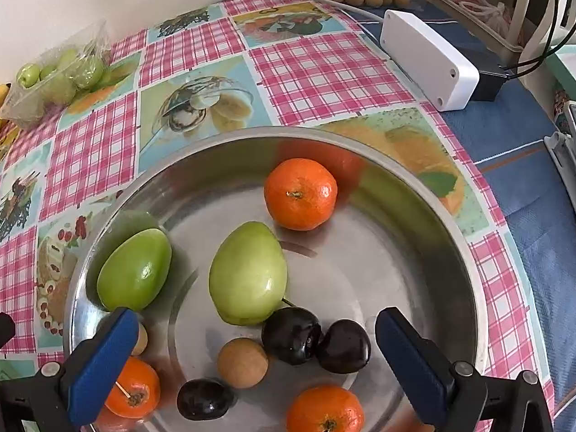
The dark plum at (291, 332) sits 12.3 centimetres from the camera.
The distance from the camera to the tangerine at (301, 190) is 13.9 centimetres.
The width of the tangerine at (301, 190) is 3.9 centimetres.
